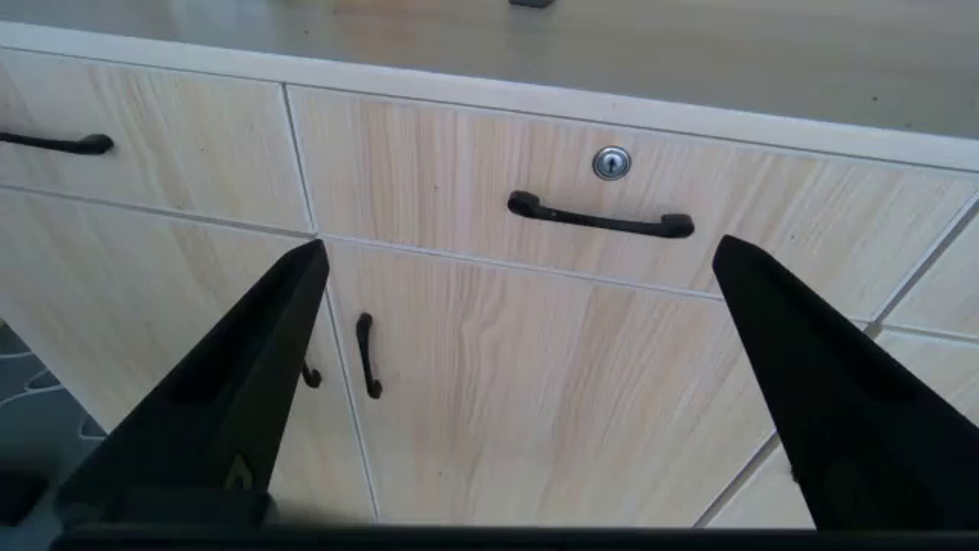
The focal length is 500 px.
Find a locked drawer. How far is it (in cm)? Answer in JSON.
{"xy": [614, 163], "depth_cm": 30.9}
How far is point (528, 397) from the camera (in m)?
0.483
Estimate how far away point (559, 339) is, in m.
0.422
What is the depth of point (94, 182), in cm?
38.8
